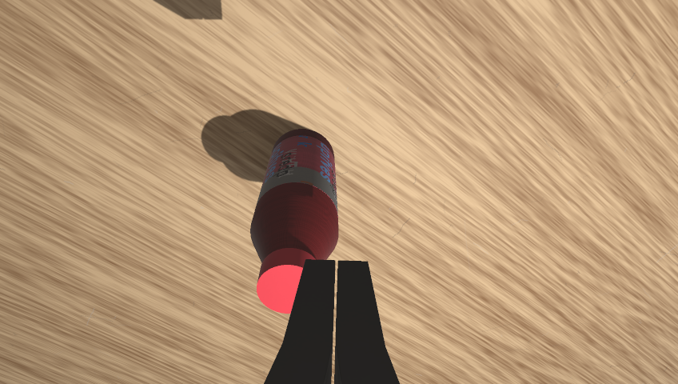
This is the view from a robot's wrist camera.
Tell me whether the jaws would still fall short of the bottle seen at (294, 214) once pushed 48 mm along their axis.
=> Yes.
What's the sideways correction so the jaws line up with the bottle seen at (294, 214), in mm? A rough figure will do. Answer in a sentence.
=> With respect to the gripper tips, the lateral displacement of the bottle seen at (294, 214) is 24 mm left.
You're trying to reach the surface at (42, 137). Move left or right? Answer in a sentence.
=> Compared with the jaws, the surface at (42, 137) is off to the left.
How much does the wrist need to advance for the fingertips to be even with the surface at (97, 154), in mm? A rough figure will do. Answer in a sentence.
=> The fingertips would draw level with the surface at (97, 154) after a forward move of 212 mm.
In the approach direction, what's the distance between the fingertips and the surface at (42, 137), in mm? A rough figure will do. Answer in a sentence.
=> The gripper's remaining advance to be level with the surface at (42, 137) is 209 mm.
Is the target, the surface at (418, 124), left or right of where the fingers are? Answer in a sentence.
=> The lateral correction needed for the surface at (418, 124) is to the right.
